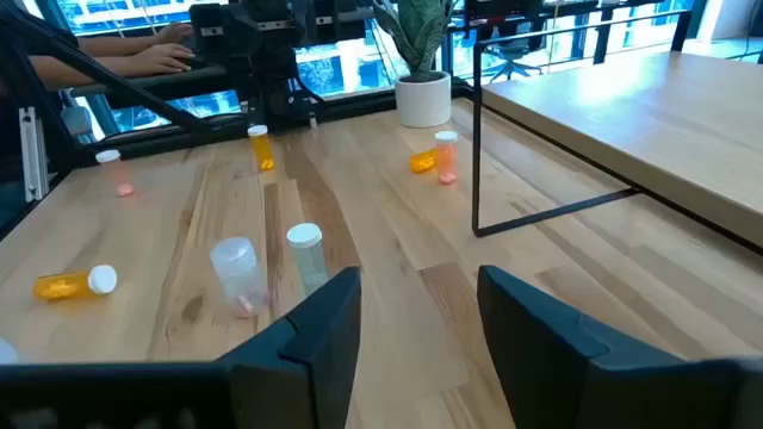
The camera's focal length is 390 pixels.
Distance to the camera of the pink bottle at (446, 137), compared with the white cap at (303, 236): farther.
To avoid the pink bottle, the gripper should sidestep left.
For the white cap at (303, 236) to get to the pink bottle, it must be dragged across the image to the right.
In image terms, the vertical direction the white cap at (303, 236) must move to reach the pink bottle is up.
